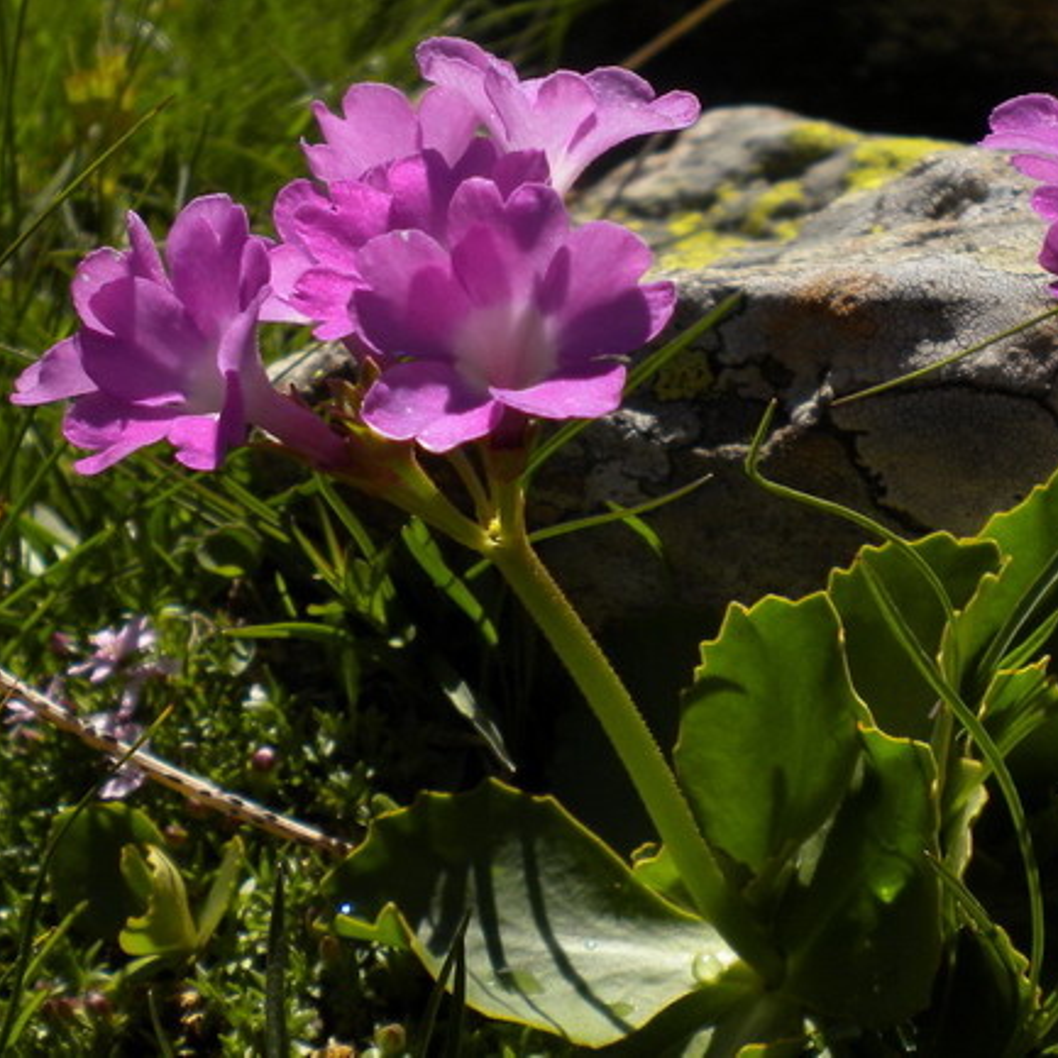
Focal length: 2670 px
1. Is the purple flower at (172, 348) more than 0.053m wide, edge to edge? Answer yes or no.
No
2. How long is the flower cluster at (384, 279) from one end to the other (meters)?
0.06m
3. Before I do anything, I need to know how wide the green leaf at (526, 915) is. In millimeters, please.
20mm
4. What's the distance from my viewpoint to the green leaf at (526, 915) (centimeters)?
25cm
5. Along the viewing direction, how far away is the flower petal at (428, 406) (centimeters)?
20cm
